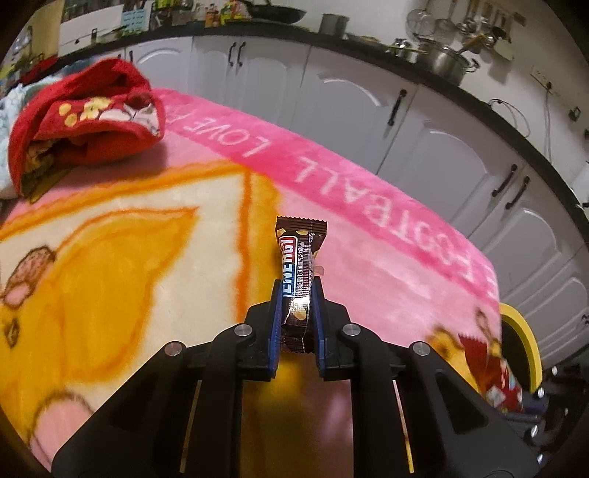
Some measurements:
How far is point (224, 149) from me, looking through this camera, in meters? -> about 0.23 meters
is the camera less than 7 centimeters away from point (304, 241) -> no
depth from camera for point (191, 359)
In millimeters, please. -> about 65 millimeters
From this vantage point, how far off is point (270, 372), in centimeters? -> about 6 centimeters
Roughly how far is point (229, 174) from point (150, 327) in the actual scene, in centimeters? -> about 15 centimeters
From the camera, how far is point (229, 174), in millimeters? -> about 207 millimeters
